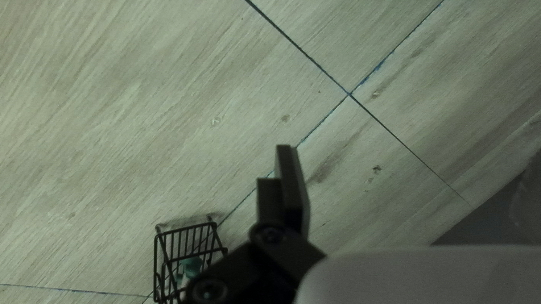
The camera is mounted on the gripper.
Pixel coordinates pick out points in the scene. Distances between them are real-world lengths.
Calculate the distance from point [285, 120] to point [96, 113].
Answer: 15 centimetres.
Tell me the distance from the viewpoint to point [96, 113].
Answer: 25 centimetres.
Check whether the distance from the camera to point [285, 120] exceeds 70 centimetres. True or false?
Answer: False.
